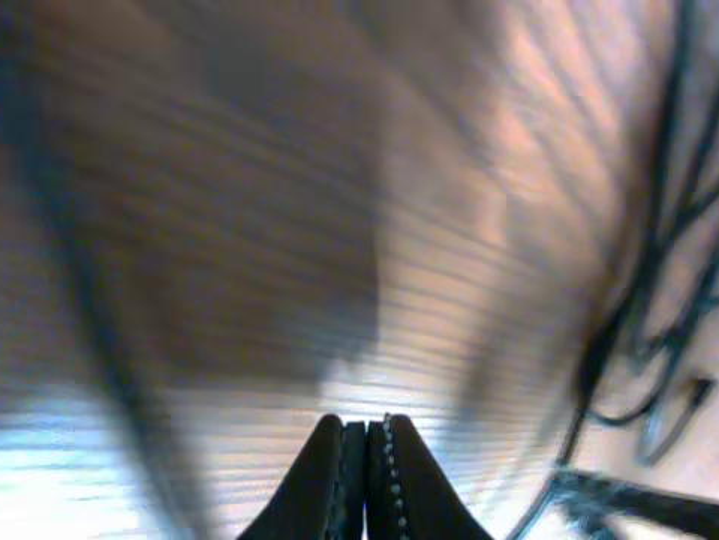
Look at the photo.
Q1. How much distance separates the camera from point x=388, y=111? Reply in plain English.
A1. The distance between the lens and point x=388, y=111 is 8.6 cm.

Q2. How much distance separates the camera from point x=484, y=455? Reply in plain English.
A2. The distance between the lens and point x=484, y=455 is 17.3 cm.

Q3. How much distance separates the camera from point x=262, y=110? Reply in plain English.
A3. The distance between the lens and point x=262, y=110 is 7.3 cm.

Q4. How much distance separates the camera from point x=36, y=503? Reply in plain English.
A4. The distance between the lens and point x=36, y=503 is 7.9 cm.

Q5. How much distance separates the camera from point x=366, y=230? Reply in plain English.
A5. The distance between the lens and point x=366, y=230 is 9.5 cm.

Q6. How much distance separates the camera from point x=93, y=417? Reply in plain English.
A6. The distance between the lens and point x=93, y=417 is 7.9 cm.

